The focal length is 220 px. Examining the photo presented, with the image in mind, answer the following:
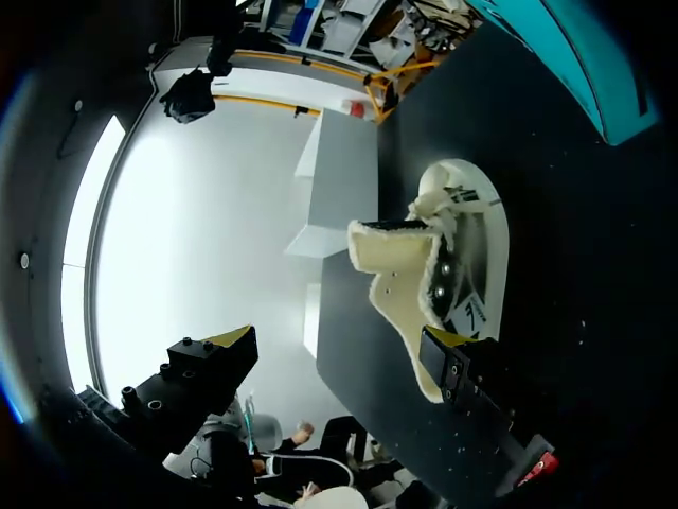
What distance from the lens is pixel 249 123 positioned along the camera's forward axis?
1.61 m

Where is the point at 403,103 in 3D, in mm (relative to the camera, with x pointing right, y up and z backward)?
(131, 310, -379)

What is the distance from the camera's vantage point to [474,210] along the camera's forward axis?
0.17 meters

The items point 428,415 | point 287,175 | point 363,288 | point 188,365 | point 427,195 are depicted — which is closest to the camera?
point 188,365

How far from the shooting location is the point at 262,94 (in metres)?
1.77

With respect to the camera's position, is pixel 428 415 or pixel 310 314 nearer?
pixel 428 415

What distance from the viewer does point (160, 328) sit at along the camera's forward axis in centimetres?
115.7

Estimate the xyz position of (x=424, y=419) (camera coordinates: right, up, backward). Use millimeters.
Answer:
(115, -229, -228)

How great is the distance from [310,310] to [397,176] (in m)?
1.24

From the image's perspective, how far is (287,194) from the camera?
5.422 ft

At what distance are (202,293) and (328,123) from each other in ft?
4.64

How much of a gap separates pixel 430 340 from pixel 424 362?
1.7 cm

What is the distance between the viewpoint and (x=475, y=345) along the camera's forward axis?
7.6 cm

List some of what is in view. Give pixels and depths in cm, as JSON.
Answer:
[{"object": "shoe", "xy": [467, 256], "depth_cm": 16.6}]

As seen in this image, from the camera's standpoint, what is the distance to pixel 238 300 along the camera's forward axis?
1425 millimetres

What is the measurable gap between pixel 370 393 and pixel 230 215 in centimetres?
150.1

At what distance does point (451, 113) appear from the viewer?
0.25 m

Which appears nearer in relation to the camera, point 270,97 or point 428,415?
point 428,415
